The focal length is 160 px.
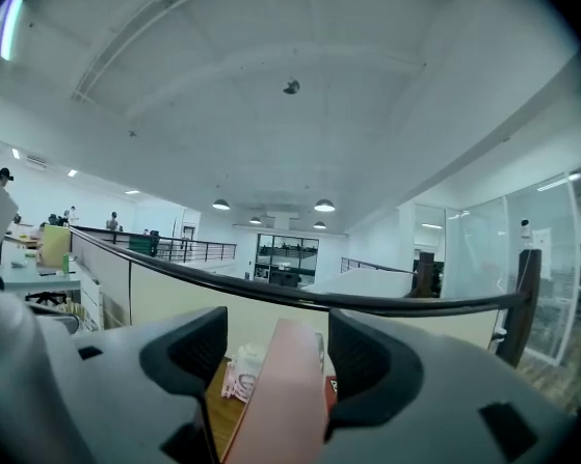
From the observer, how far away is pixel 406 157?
6.379 ft

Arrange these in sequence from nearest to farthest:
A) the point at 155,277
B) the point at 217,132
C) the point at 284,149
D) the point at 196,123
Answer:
1. the point at 155,277
2. the point at 196,123
3. the point at 217,132
4. the point at 284,149

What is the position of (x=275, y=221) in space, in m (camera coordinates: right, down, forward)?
(-0.599, -0.433, 6.456)

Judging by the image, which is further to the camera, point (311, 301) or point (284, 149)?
point (284, 149)

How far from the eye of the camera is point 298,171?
437.2 cm

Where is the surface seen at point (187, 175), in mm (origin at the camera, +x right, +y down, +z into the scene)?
(-3402, -1898, 4465)

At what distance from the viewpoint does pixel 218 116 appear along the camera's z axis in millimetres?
2528

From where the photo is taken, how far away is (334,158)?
3631mm

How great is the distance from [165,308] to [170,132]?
417.6cm

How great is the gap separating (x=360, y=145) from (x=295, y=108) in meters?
1.627

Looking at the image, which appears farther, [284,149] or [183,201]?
[183,201]

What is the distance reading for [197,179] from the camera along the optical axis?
15.753ft

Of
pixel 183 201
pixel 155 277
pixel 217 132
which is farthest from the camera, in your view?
pixel 183 201

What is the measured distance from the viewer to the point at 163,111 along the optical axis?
2125mm

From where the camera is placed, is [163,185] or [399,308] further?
[163,185]

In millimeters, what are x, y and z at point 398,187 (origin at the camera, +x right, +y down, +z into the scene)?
(1762, -727, 2255)

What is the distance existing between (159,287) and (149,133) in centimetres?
440.3

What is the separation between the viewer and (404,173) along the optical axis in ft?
6.686

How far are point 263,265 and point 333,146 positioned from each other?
16.900ft

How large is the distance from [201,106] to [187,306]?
3400 millimetres

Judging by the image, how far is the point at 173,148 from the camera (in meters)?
3.387

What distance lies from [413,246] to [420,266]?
1.154 meters

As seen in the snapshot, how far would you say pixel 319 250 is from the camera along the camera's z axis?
6.320 m
